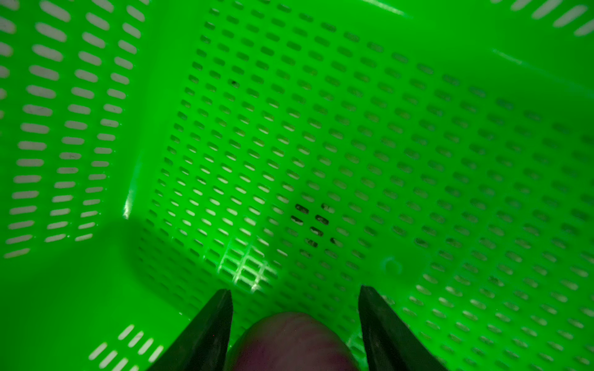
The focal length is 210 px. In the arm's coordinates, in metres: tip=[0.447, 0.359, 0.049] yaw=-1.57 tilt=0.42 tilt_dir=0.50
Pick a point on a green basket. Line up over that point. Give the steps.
Green basket: at (291, 151)
Spot straight below the gripper: (299, 271)
Error right in the image ≈ -0.003 m
Error up in the image ≈ 0.063 m
Image right, in the arm's axes = (cos(yaw), sin(yaw)) = (cos(-1.57), sin(-1.57)) = (0.001, -1.000)
Image up, in the arm's axes = (-sin(yaw), cos(yaw)) = (1.000, 0.001)
Move = error right × image right + error up × image up = -0.003 × (0.001, -1.000) + 0.063 × (1.000, 0.001) = (0.063, 0.003) m
Goal = tip + move = (0.447, 0.359) + (0.063, 0.003) = (0.510, 0.362) m
Length of the move = √(0.063² + 0.003²) = 0.063 m
Lined up before the move (within 0.02 m)? 0.063 ≥ 0.02, so no
